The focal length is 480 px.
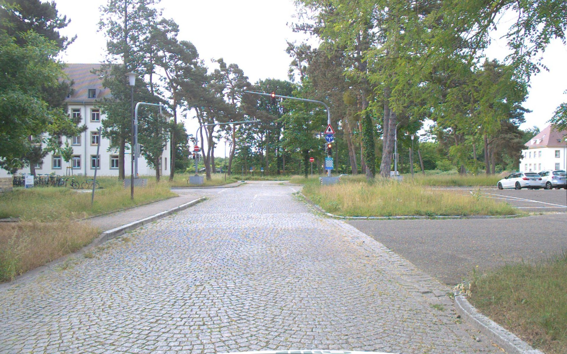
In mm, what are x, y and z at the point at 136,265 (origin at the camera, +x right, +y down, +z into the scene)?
(-2532, 1456, 7984)

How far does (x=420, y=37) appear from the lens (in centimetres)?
555

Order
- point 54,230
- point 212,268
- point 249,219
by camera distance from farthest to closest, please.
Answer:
1. point 249,219
2. point 54,230
3. point 212,268

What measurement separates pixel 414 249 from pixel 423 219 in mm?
6733

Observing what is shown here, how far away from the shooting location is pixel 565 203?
69.3 ft

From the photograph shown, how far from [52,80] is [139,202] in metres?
10.6

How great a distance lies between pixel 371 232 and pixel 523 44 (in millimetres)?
7636

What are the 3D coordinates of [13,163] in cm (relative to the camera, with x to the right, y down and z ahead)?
(-541, -20, 940)

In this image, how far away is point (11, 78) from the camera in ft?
33.7

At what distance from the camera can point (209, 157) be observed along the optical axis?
2814 inches

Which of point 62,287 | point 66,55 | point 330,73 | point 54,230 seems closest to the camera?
point 62,287

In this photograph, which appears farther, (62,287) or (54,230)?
(54,230)

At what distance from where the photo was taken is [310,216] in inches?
667

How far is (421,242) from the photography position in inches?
409

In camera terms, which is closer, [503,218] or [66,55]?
[66,55]

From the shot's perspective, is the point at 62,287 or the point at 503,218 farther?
the point at 503,218

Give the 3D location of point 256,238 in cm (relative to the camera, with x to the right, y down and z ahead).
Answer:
(-74, 142, 1102)

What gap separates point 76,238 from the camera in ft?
31.7

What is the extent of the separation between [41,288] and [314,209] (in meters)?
15.0

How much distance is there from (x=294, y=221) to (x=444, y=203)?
6662 millimetres

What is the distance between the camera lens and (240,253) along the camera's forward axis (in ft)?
29.1

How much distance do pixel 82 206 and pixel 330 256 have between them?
10.1 m

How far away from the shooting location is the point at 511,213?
16.9 metres
